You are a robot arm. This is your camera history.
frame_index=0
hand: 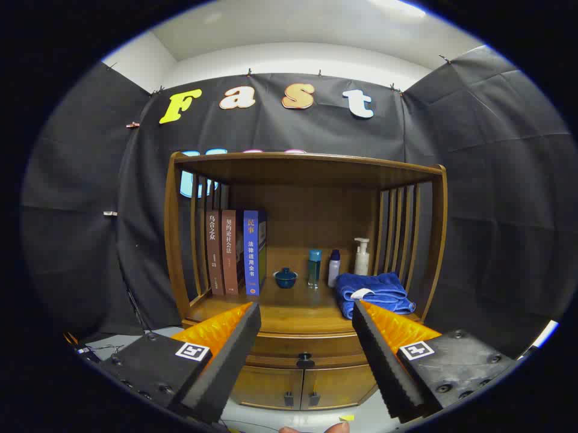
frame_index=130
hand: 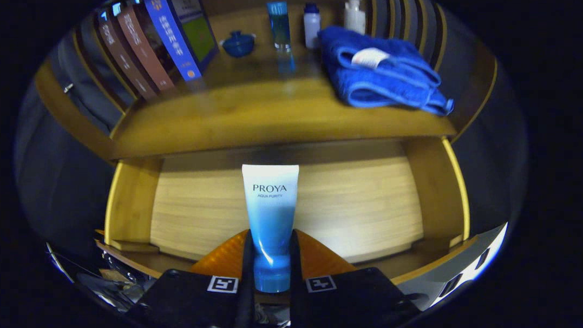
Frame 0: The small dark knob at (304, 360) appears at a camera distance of 30.7cm.
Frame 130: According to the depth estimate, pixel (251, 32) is 29.0cm from the camera.
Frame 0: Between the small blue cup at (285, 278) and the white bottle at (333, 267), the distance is 15.0cm.
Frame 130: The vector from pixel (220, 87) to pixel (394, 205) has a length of 34.3cm.
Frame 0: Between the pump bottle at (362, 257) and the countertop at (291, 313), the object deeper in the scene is the pump bottle.
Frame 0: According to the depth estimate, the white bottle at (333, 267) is 57.5cm from the camera.
